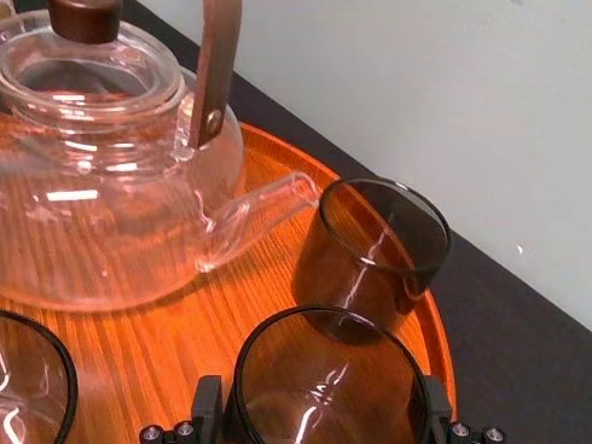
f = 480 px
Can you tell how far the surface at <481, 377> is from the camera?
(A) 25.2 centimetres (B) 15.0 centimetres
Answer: A
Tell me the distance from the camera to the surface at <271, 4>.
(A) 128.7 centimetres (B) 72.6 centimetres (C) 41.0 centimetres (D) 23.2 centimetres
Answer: C
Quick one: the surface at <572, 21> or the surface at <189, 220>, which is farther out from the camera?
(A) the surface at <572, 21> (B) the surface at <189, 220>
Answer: A
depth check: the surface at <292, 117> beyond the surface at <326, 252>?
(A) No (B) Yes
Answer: B
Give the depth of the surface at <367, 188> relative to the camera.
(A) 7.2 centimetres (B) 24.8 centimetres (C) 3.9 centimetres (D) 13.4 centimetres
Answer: B
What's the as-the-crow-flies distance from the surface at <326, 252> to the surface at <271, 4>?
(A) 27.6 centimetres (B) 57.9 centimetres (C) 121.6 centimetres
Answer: A
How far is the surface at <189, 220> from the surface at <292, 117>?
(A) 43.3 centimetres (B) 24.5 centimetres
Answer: B
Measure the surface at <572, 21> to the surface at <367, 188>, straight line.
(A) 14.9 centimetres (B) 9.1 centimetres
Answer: A
